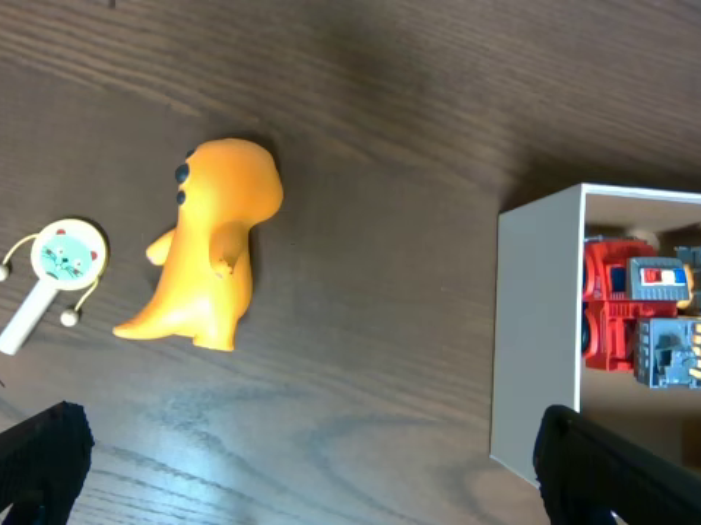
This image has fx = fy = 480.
whats the distance gripper tips -> the white stick handle seen at (41, 296)
Roughly is fine. Write numbers in words.
thirty centimetres
whats the distance gripper tips -> the smooth yellow toy seen at (230, 197)
Roughly is fine. Write numbers in words.
twenty-two centimetres
whats the distance gripper tips -> the small white rattle seen at (70, 245)
Roughly is fine. Write numbers in words.
twenty-nine centimetres
